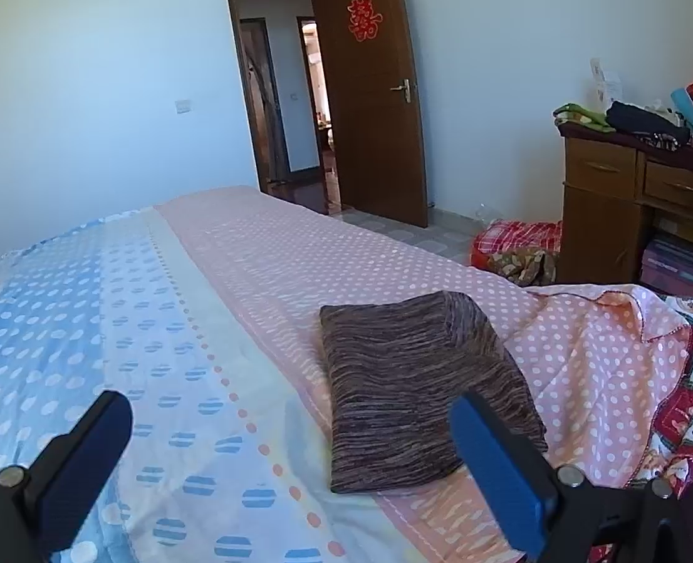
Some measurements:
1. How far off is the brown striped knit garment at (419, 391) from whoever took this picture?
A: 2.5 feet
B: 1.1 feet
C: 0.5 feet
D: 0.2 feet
B
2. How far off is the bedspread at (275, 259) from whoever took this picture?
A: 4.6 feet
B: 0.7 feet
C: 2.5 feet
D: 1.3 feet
C
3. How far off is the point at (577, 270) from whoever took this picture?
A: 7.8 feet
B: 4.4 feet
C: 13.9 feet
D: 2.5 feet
B
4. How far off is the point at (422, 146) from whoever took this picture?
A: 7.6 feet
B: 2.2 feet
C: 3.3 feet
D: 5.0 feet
A
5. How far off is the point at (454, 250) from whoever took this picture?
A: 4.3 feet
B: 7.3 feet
B
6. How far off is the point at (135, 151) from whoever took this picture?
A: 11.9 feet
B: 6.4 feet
B
